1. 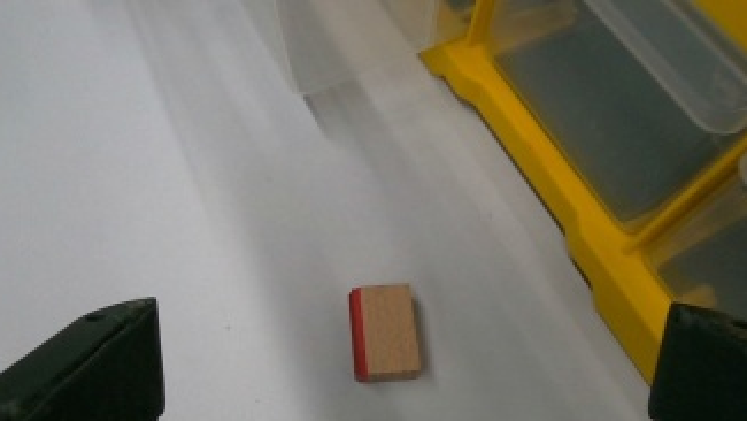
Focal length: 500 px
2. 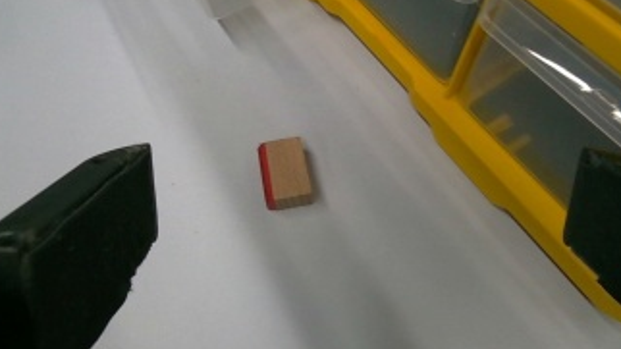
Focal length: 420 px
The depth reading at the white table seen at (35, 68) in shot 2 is 0.281 meters.
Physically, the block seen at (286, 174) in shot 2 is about 0.038 meters in length.
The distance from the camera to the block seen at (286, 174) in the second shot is 0.224 meters.
